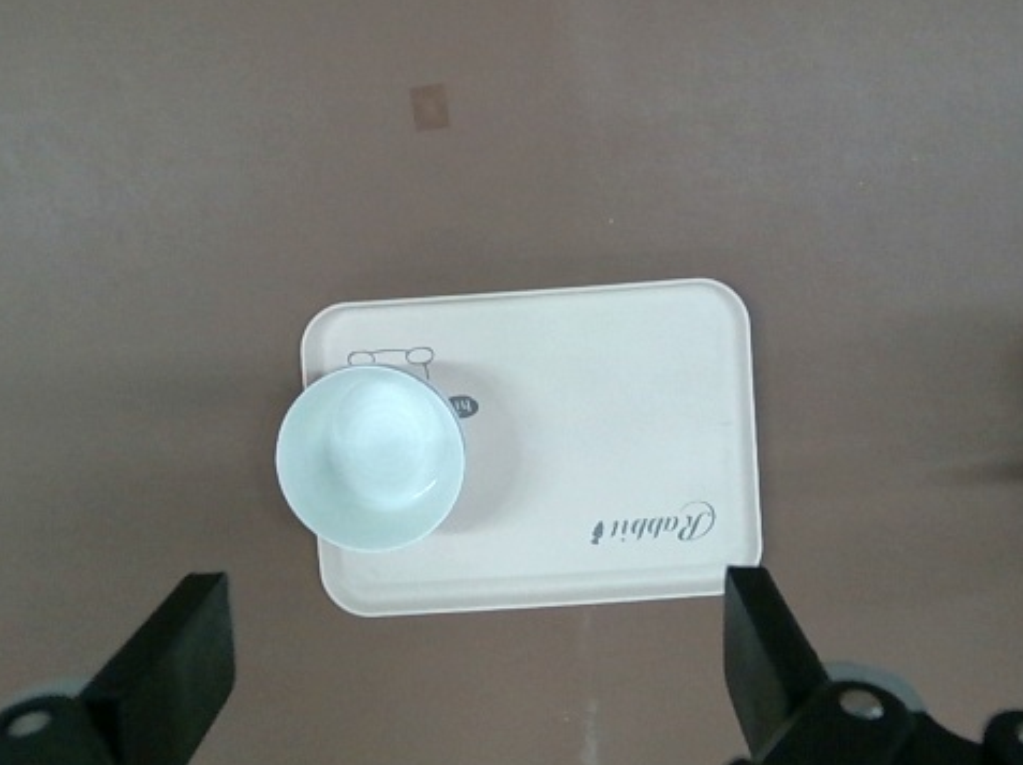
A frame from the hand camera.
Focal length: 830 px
Q1. What's the light blue cup at 372,448's width?
A) 11.8 centimeters B) 6.1 centimeters
A1. A

Q2. i need the depth for the light blue cup at 372,448
A) 30.7 centimeters B) 56.3 centimeters
A2. B

